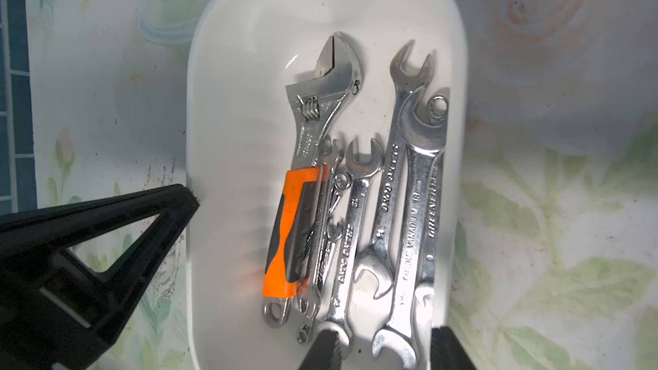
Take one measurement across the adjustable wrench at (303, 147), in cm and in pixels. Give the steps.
Actual span: about 16.8 cm
Opposite edges: (264, 273), (339, 35)
Apparent span = sqrt((339 - 264)^2 + (273 - 35)^2) = 250 px
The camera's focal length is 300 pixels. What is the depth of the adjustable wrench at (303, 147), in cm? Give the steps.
Distance from the camera = focal length * actual span / apparent span = 300 * 16.8 / 250 = 20.2 cm
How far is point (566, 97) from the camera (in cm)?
15.6
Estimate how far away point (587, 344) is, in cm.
15.7
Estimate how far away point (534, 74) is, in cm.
16.1
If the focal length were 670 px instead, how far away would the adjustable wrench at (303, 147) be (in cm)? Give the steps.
Distance from the camera = focal length * actual span / apparent span = 670 * 16.8 / 250 = 45.0 cm
